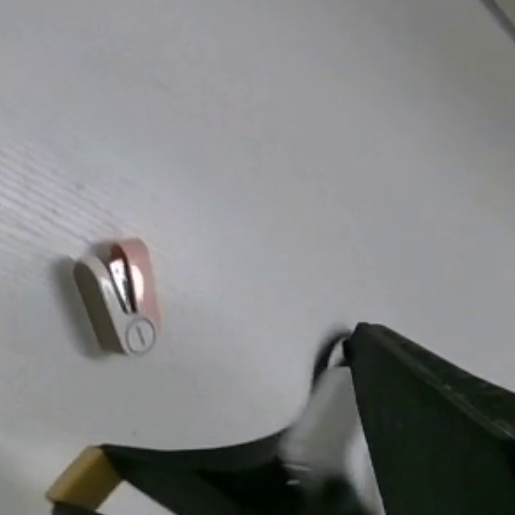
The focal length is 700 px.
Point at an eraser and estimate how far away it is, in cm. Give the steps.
Position in the image: (78, 476)
Edges: (67, 505), (109, 459)
Apparent size = √((109 − 67)² + (505 − 459)²) = 62 px
Actual size ≈ 2.8 cm
Depth = focal length × actual size ÷ apparent size = 700 × 2.8 ÷ 62 = 31.6 cm
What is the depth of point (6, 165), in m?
0.37
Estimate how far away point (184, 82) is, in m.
0.45
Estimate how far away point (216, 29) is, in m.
0.46
